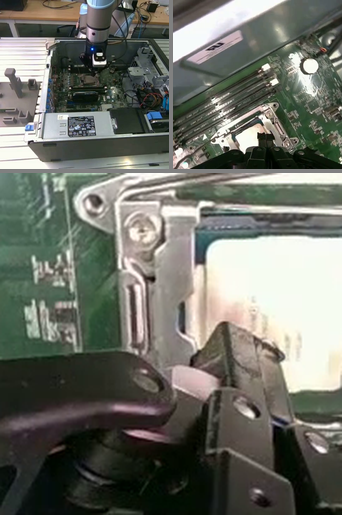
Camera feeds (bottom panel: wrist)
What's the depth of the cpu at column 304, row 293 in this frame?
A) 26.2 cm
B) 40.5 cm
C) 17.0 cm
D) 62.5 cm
C
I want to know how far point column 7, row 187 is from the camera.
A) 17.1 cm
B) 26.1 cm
A
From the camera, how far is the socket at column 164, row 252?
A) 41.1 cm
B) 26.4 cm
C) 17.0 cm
C
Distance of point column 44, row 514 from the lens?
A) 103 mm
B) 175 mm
A
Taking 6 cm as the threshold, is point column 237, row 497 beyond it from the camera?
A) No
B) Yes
B
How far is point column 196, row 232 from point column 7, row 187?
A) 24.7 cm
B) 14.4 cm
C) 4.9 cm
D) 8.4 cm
C
